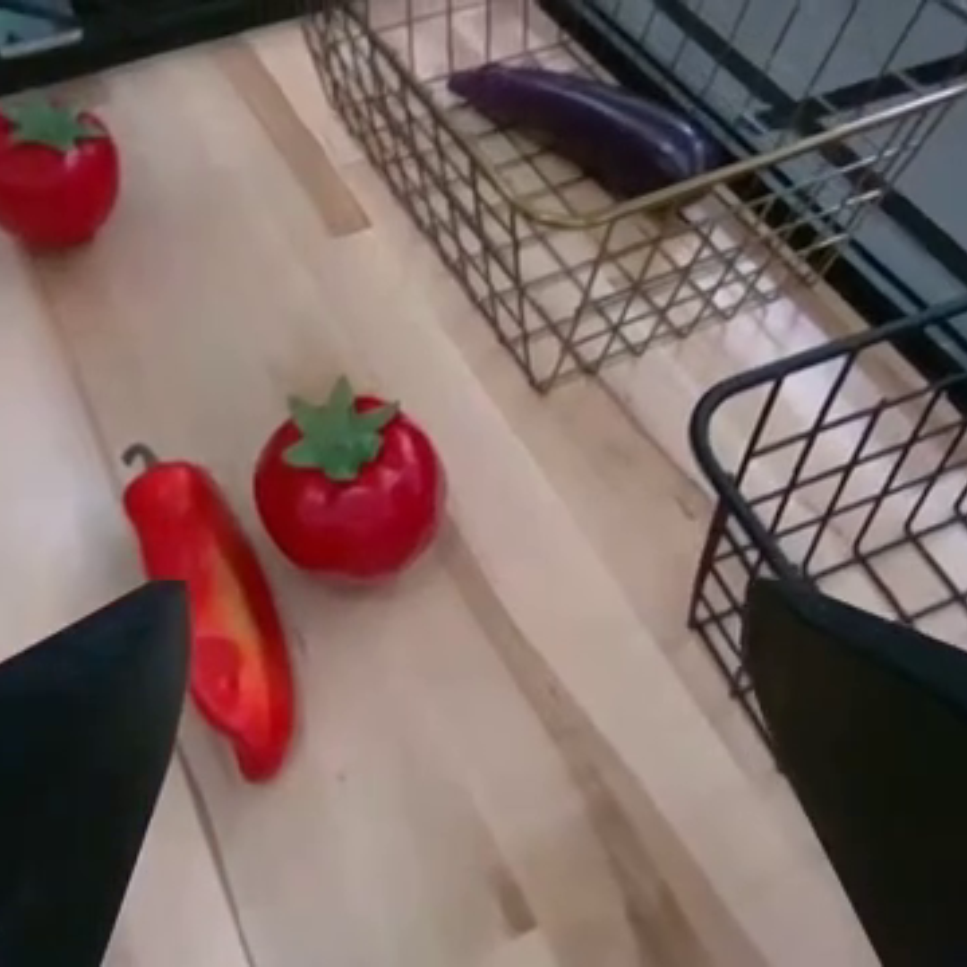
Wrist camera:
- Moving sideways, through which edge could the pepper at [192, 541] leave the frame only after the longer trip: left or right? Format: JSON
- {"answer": "right"}
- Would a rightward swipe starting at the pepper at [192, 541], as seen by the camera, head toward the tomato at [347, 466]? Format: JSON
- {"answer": "yes"}
